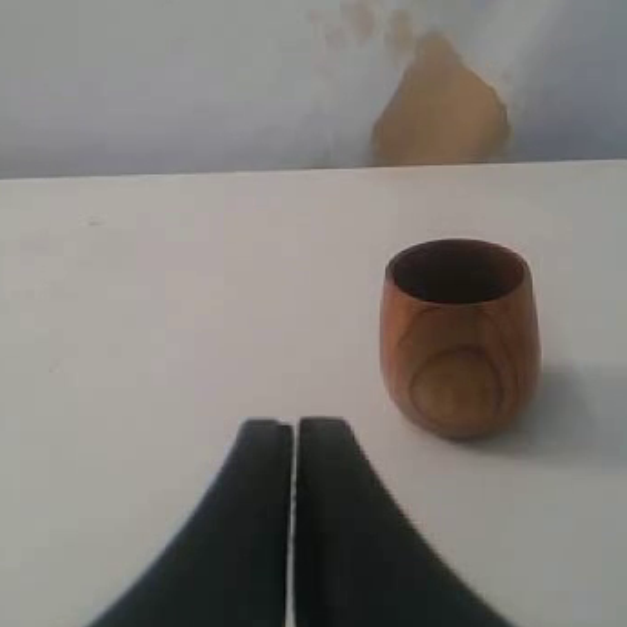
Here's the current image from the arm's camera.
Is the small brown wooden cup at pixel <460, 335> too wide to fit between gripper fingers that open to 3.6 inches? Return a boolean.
false

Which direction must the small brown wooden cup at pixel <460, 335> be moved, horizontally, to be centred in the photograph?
left

